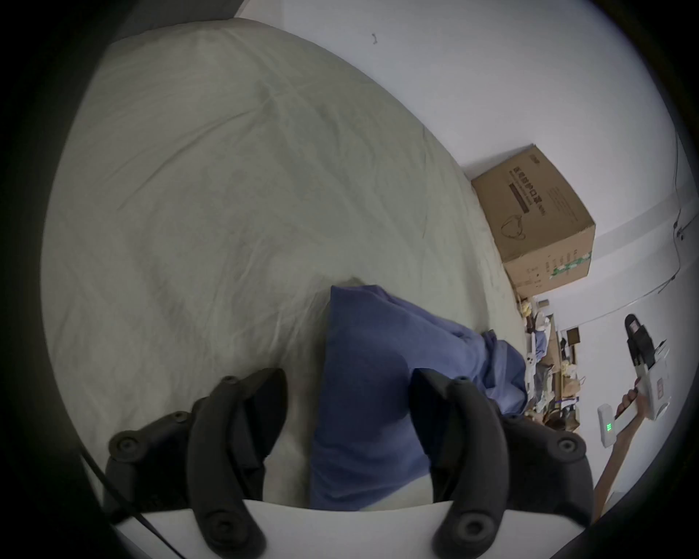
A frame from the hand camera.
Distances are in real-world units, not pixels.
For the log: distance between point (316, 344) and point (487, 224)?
Point (316, 344) and point (487, 224) are 97.9 centimeters apart.
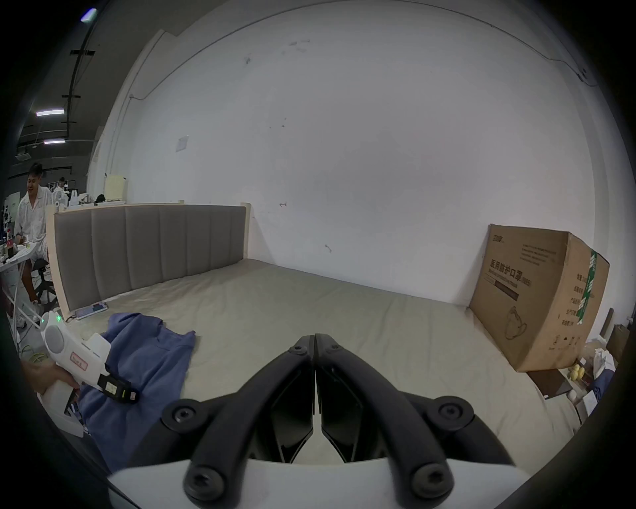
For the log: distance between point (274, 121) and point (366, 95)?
Point (274, 121) and point (366, 95) are 63.7 centimeters apart.
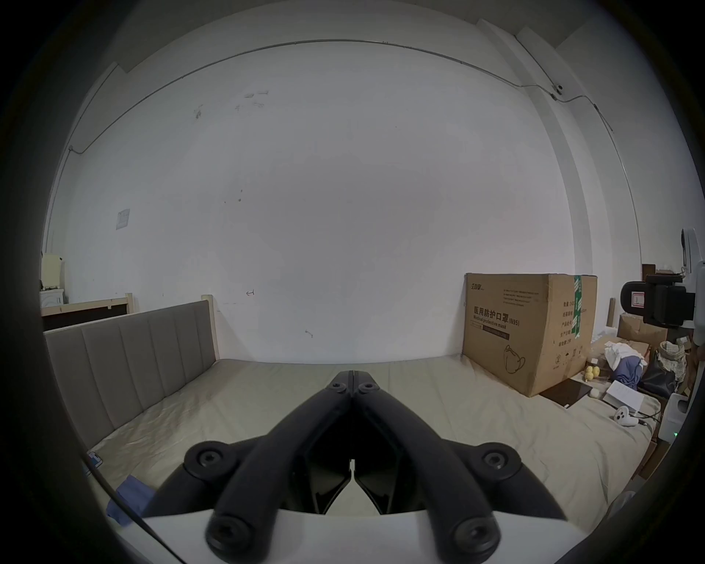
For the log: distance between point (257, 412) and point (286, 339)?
Point (257, 412) and point (286, 339) are 51.4 centimeters apart.
